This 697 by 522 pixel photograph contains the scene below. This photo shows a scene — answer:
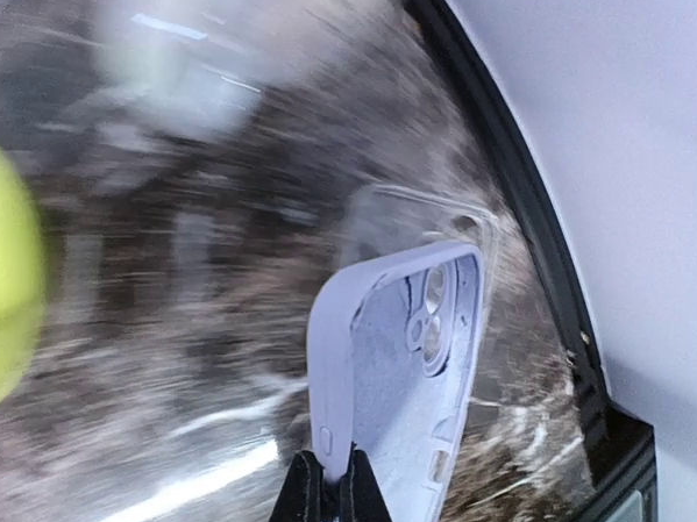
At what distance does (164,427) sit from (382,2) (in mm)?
242

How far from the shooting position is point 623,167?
187 millimetres

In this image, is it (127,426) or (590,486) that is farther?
(590,486)

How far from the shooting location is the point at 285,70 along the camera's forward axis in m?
0.171

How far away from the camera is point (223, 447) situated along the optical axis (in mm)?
170

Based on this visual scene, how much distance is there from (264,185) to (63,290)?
0.106 meters

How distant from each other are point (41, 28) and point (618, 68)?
0.296m

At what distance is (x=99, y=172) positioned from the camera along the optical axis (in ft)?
0.499

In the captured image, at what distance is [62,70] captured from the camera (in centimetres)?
14.4

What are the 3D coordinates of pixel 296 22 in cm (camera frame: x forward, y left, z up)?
(17.1, 2.4, 11.7)

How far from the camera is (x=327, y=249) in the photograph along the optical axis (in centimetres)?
17.9

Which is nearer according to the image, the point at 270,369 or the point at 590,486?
the point at 270,369

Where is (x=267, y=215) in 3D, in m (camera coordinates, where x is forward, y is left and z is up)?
(0.172, 0.036, 0.020)

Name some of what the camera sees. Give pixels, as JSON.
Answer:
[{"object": "lilac phone case", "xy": [403, 381]}]

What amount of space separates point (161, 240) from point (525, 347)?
0.197 meters

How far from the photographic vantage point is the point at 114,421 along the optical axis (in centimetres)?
15.6

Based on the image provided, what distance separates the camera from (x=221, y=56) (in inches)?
6.44

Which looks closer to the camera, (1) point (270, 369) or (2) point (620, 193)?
(1) point (270, 369)
